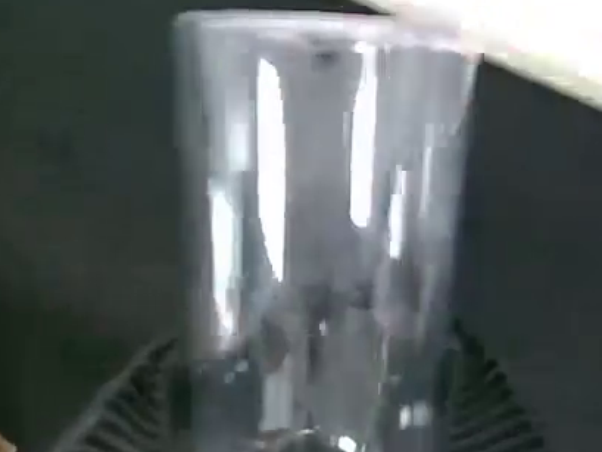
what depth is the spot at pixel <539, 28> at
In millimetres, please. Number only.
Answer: 156
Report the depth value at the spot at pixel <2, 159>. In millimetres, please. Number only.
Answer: 179
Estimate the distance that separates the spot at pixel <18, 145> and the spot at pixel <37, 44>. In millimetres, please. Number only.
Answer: 26
